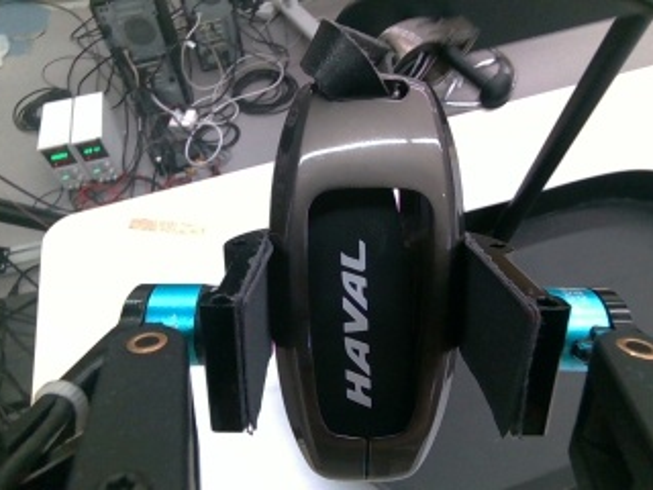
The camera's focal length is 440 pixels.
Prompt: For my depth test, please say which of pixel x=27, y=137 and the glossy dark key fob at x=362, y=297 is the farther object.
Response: pixel x=27, y=137

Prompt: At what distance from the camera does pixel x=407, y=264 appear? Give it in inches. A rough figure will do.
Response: 3 in

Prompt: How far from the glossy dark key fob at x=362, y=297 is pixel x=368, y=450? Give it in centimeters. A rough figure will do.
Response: 3 cm

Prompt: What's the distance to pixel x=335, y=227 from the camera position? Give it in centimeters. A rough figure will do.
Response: 8 cm

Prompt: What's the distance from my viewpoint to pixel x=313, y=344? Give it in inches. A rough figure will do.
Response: 3 in

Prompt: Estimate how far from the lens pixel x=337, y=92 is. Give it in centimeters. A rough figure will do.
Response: 8 cm

